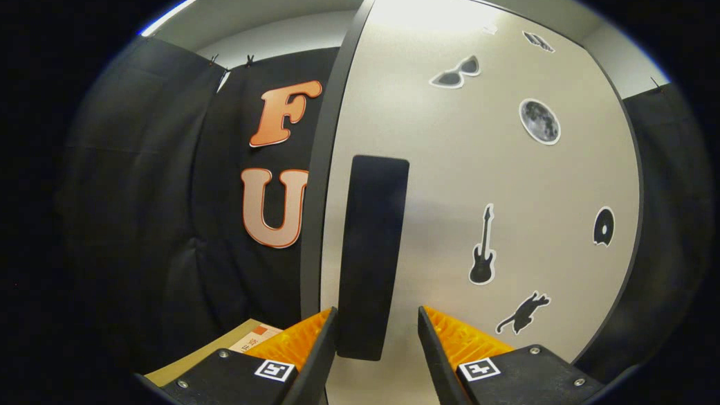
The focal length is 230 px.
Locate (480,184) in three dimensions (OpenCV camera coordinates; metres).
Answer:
(0.080, -0.015, 0.136)

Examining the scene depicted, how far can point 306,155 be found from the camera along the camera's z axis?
2.266 feet

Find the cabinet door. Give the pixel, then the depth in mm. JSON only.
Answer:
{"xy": [483, 186], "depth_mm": 135}

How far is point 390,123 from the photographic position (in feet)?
0.472

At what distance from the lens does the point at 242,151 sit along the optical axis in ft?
2.440

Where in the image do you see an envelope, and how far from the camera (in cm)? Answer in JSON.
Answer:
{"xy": [252, 337], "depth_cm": 41.9}

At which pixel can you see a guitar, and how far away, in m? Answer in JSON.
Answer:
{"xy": [482, 247], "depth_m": 0.134}

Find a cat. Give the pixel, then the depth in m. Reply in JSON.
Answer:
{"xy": [523, 312], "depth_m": 0.126}

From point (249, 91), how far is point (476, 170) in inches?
38.49

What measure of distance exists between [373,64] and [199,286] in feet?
3.290

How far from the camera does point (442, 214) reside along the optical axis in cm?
13.9

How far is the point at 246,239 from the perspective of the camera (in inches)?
28.82

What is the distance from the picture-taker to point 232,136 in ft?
2.480

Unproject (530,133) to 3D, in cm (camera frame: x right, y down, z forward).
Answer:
(12.8, -6.4, 13.0)

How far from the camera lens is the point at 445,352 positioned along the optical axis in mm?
78

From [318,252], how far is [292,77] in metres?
0.862

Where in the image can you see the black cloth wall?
(158, 200)

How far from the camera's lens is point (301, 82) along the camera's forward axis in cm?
71.5

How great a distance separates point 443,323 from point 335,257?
84 millimetres

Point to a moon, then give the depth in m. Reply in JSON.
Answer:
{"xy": [539, 121], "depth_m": 0.129}
